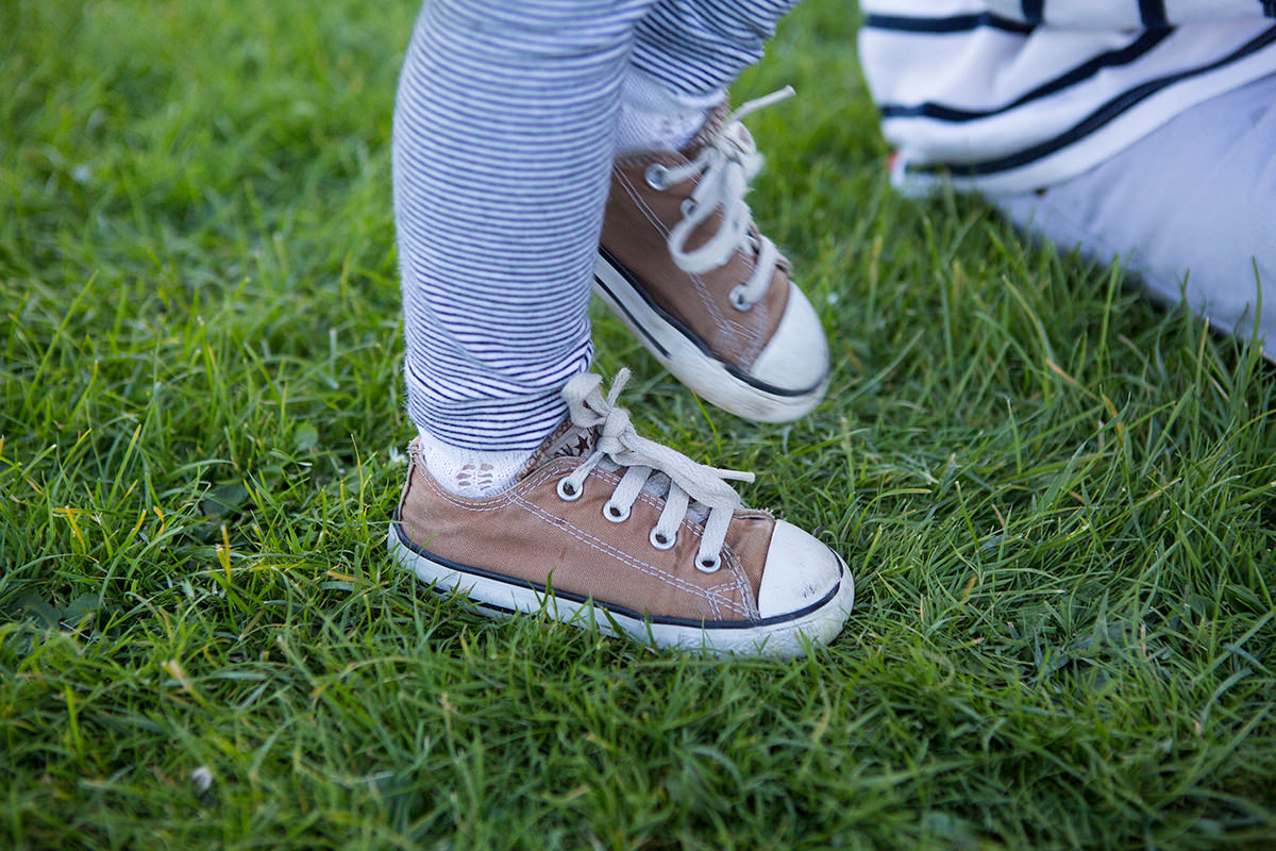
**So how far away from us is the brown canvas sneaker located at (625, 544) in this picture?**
About 404 millimeters

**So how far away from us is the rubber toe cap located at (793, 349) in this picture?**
About 447 millimeters

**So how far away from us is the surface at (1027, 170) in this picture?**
About 560 millimeters

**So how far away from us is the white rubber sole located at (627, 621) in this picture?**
About 406 millimeters

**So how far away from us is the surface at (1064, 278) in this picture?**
About 540 millimeters

